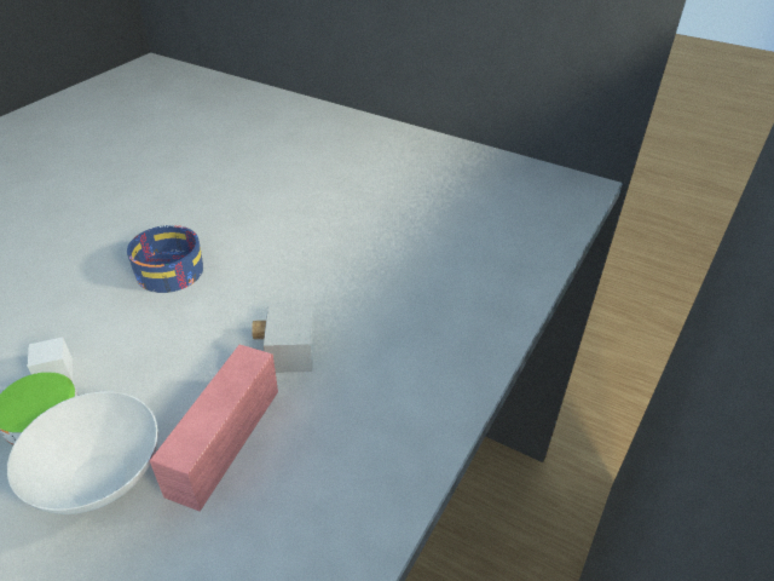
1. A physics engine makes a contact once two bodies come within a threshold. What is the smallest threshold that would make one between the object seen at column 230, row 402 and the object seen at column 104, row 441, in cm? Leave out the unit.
0.7
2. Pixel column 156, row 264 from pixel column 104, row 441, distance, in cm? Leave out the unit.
31.4
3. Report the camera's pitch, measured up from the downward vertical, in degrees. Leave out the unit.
49
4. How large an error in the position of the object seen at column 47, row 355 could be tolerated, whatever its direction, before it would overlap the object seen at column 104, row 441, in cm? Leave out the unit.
8.7
